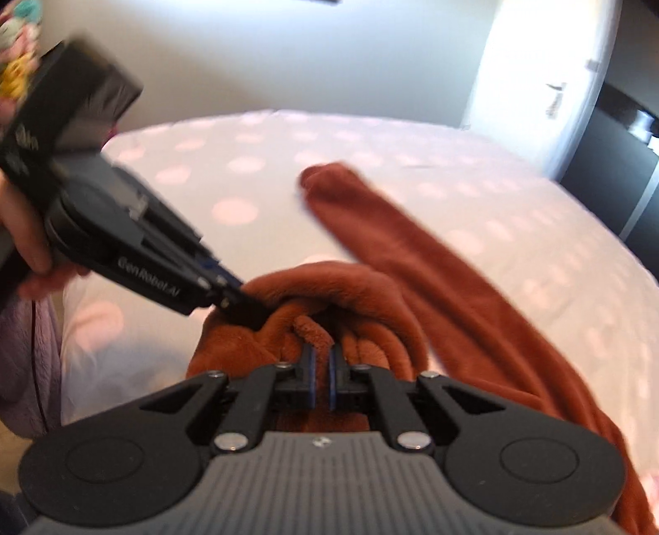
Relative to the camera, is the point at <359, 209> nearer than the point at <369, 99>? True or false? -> true
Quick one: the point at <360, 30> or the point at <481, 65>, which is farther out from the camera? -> point at <481, 65>
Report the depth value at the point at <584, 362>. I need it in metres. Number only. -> 0.38
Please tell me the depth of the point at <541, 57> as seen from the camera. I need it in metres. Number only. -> 1.54
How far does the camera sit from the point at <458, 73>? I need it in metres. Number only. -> 1.98
